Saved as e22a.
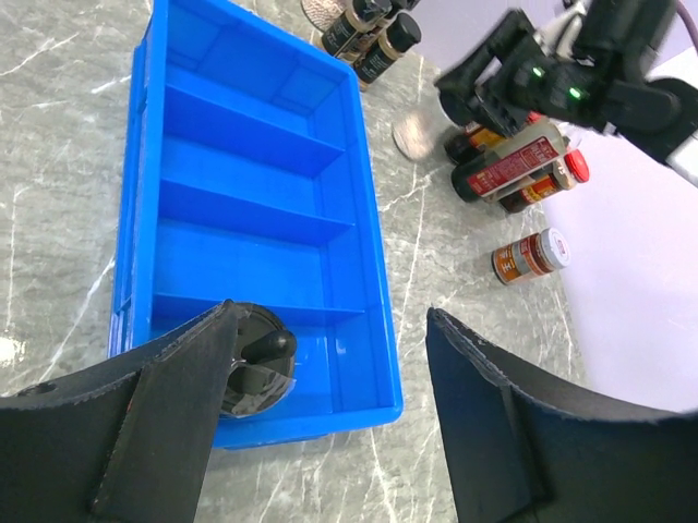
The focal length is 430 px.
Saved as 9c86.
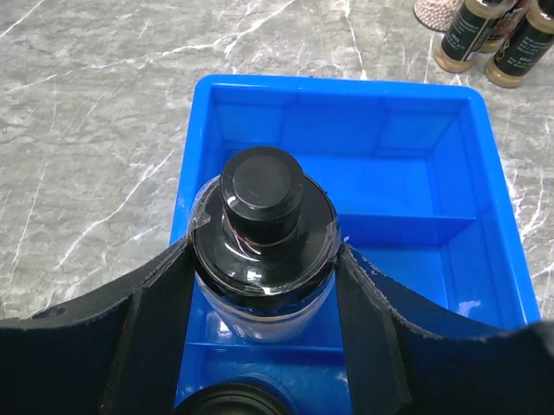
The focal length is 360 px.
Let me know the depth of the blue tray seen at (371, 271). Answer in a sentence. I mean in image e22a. Its depth is about 37.2 cm.
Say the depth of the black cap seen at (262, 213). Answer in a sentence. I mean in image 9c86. I'd estimate 10.1 cm.
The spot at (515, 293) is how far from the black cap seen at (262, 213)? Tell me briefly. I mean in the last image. Around 17.0 cm.
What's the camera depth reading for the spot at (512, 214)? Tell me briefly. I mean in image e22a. 76.7 cm.
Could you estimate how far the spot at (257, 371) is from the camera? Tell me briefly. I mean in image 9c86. Depth: 24.8 cm.
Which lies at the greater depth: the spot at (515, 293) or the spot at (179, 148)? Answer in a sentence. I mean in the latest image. The more distant is the spot at (179, 148).
